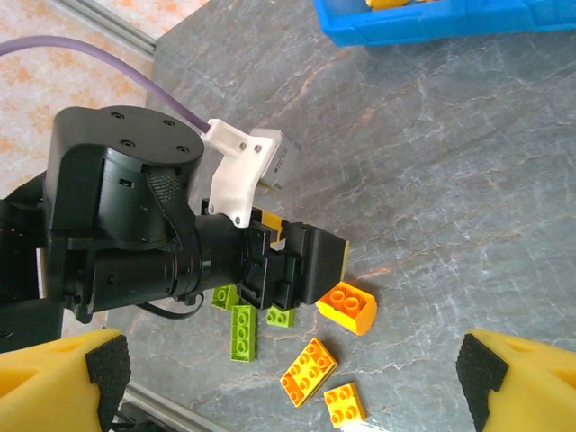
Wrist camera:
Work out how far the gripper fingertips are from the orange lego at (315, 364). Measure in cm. 27.1 cm
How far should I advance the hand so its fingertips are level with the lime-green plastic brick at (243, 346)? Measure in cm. 23.7 cm
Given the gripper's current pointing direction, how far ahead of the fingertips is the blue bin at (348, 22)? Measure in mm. 336 mm
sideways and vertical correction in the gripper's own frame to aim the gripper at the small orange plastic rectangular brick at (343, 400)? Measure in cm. right: 4.7 cm, down: 22.1 cm
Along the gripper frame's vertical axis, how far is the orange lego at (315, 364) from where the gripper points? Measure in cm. down: 20.7 cm
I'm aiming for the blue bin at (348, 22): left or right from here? right
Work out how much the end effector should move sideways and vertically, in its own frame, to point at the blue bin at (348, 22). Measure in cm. right: 5.7 cm, up: 9.2 cm
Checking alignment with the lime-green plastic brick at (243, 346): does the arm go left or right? left
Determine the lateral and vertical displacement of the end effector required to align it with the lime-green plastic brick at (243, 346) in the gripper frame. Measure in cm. left: 5.8 cm, down: 25.3 cm
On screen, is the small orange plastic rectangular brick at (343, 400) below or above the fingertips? below
